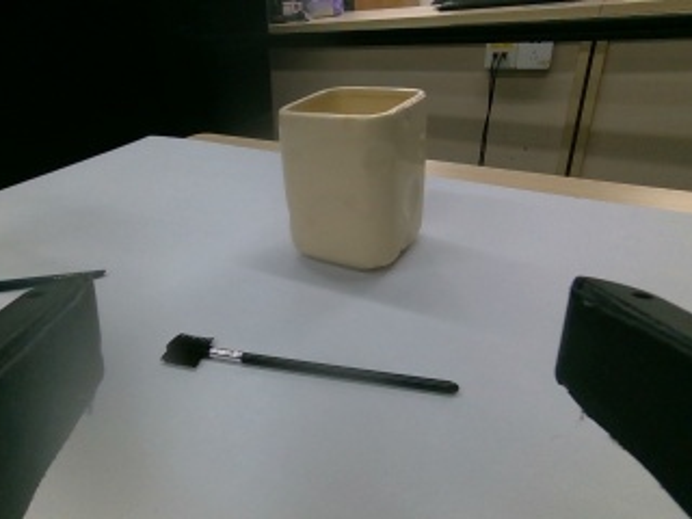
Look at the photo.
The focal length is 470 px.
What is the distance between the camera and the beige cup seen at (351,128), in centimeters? That's 27.8 cm.
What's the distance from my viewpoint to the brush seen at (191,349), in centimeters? It's 27.5 cm away.
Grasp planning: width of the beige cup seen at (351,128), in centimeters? I'd put it at 9.5 cm.
